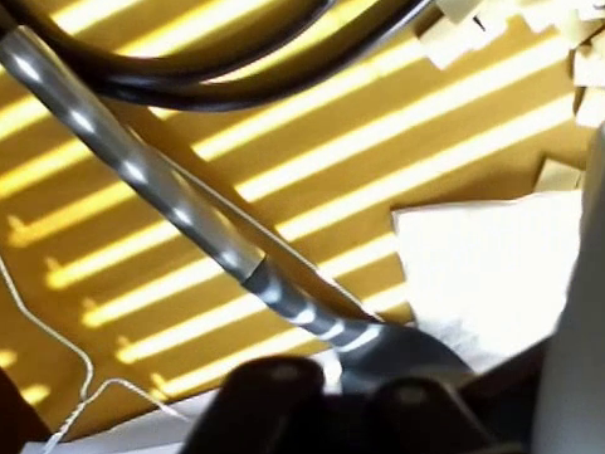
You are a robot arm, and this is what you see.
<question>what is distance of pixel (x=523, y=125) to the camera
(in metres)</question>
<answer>Roughly 0.443m from the viewpoint.</answer>
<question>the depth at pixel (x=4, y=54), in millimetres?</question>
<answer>Depth: 455mm.</answer>
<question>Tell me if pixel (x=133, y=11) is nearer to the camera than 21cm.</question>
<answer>nope</answer>
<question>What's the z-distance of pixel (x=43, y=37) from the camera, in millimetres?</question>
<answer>I'd say 476mm.</answer>
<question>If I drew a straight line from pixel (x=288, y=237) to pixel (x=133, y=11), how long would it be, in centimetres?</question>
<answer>It's about 13.4cm.</answer>
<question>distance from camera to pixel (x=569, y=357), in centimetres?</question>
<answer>Roughly 11.1cm from the viewpoint.</answer>
